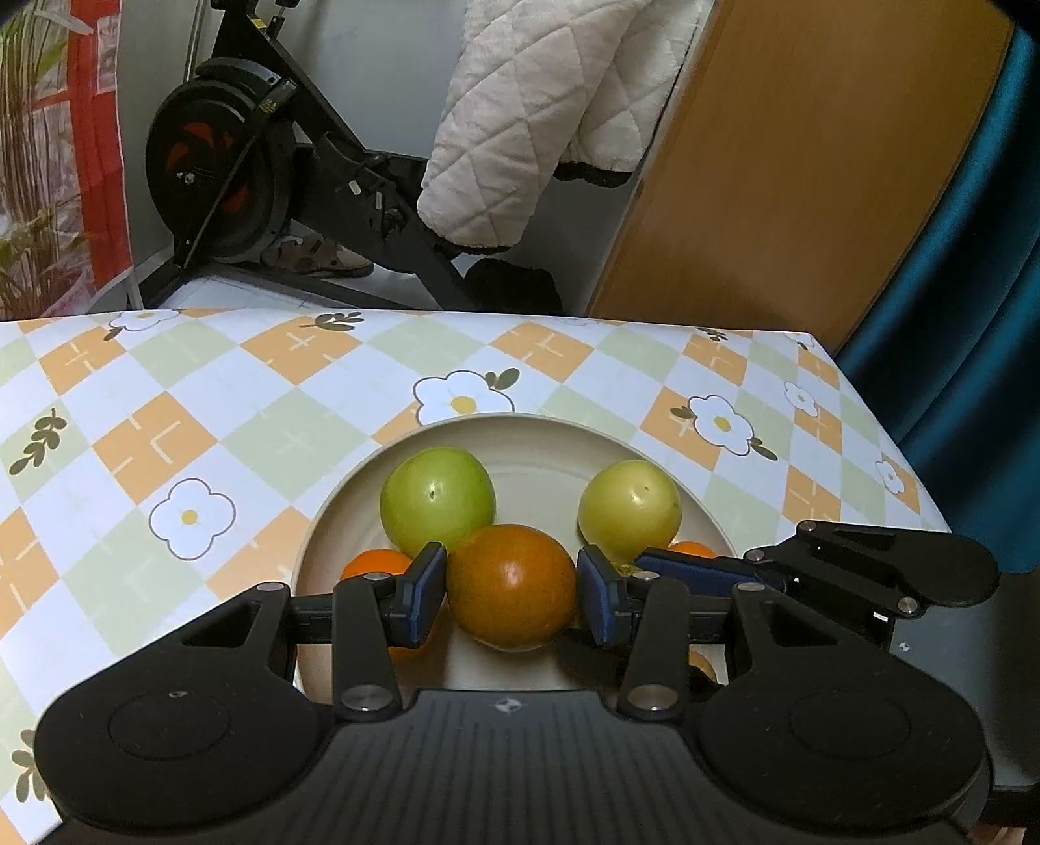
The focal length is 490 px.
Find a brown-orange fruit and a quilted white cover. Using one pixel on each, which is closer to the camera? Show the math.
Brown-orange fruit: at (511, 576), depth ≈ 13.6 cm
Quilted white cover: at (554, 80), depth ≈ 46.1 cm
Compare the depths: 13.6 < 46.1
Closer: brown-orange fruit
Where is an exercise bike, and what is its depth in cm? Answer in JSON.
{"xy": [229, 166], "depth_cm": 76.8}
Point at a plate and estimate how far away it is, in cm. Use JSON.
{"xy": [539, 461], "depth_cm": 23.7}
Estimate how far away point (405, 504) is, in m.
0.17
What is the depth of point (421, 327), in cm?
31.0
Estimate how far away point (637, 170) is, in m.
0.59
